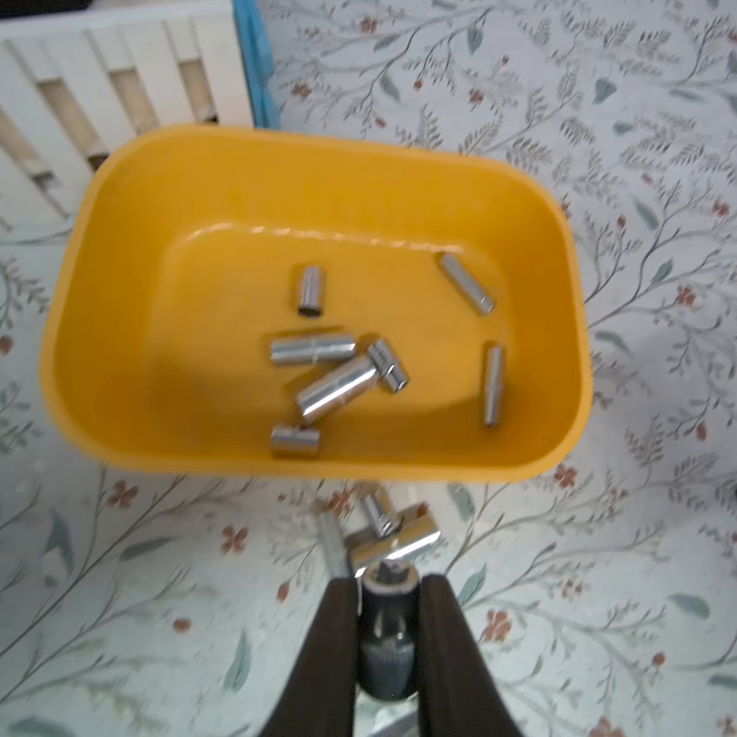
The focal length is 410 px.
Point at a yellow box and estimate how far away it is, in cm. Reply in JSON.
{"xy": [212, 210], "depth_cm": 25.1}
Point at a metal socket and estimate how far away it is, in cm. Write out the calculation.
Pixel: (465, 282)
Endpoints: (442, 256), (491, 311)
Apparent size = sqrt((491 - 442)**2 + (311 - 256)**2) = 74 px
Actual size ~ 4.6 cm
Distance from the camera = focal length * actual size / apparent size = 410 * 4.6 / 74 = 25.5 cm
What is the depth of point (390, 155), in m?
0.222
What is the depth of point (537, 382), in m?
0.242
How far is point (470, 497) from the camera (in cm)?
23.6
